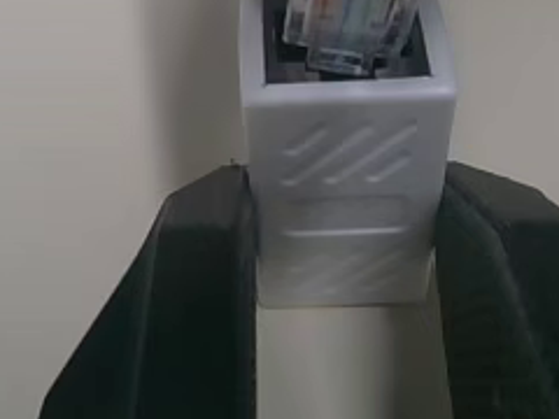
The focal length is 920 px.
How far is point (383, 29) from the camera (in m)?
0.086
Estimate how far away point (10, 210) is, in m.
0.118
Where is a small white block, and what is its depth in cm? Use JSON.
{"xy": [348, 154], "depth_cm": 8.9}
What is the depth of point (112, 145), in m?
0.126
